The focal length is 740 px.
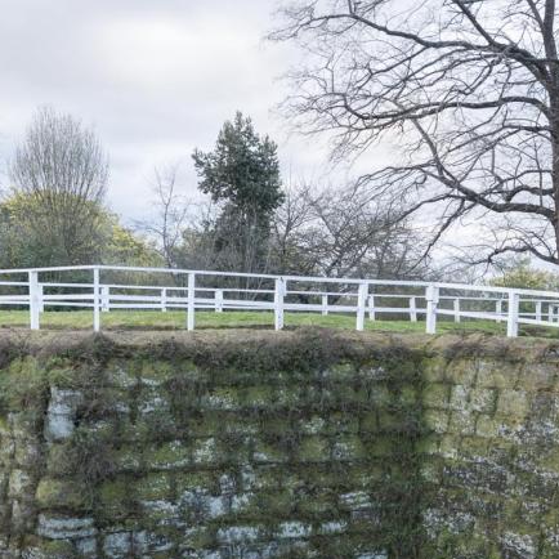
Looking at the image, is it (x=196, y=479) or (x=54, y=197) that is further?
(x=54, y=197)

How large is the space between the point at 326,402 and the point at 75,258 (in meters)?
18.4

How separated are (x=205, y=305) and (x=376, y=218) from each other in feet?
14.6

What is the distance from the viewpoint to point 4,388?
7.52 metres

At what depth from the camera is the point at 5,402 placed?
748 cm

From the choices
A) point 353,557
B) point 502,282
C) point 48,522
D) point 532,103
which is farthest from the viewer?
point 502,282

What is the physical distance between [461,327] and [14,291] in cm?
1459

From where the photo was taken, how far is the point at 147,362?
7524 millimetres

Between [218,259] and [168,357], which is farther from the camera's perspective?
[218,259]

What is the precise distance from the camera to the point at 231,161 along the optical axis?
2681cm

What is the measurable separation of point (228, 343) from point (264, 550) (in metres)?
2.28

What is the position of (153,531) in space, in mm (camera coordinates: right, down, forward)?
(-1280, 2570, 7371)

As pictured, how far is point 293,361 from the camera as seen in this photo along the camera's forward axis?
324 inches

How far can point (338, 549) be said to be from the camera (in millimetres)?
8190

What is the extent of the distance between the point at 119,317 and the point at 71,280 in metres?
11.8

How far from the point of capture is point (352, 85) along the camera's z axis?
14.5m

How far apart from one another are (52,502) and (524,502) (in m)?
4.83

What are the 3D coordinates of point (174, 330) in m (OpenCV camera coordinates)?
(-1.28, 0.62, 8.97)

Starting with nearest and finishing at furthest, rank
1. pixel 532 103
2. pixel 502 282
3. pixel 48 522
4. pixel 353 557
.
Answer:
pixel 48 522
pixel 353 557
pixel 532 103
pixel 502 282

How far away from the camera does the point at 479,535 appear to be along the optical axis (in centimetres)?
806

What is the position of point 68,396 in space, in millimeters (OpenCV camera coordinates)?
(-2058, 1137, 7096)

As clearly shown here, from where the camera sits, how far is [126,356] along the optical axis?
743 centimetres

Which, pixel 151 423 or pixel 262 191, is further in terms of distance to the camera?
pixel 262 191
